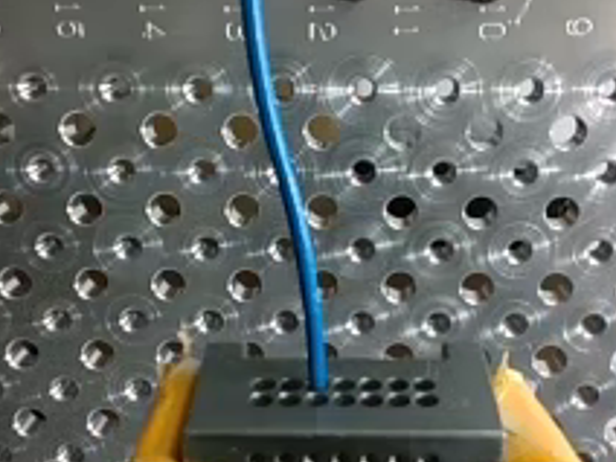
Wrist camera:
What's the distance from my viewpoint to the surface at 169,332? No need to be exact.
It's 23 centimetres away.
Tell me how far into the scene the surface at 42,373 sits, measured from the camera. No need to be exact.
The surface at 42,373 sits about 24 centimetres away.
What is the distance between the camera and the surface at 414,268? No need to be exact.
I'd estimate 22 centimetres.
